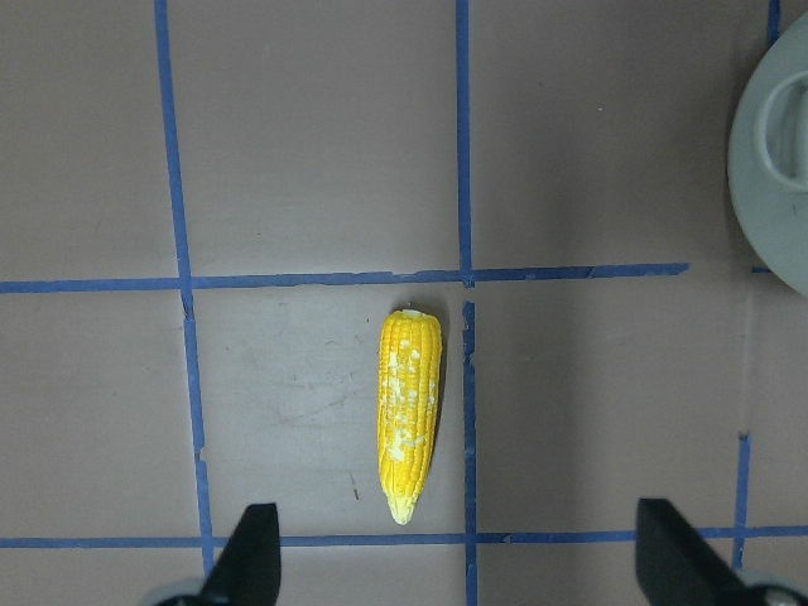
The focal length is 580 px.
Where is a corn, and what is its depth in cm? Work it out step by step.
Position in the image: (410, 417)
Edges: (399, 524), (414, 310)
Size in pixels = sqrt((414 - 399)^2 + (524 - 310)^2) = 215 px
Physical size ≈ 17.5 cm
Depth = focal length * physical size / size in pixels = 580 * 17.5 / 215 = 47.2 cm
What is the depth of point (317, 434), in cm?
50.7
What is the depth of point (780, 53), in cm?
41.7
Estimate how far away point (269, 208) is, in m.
0.478
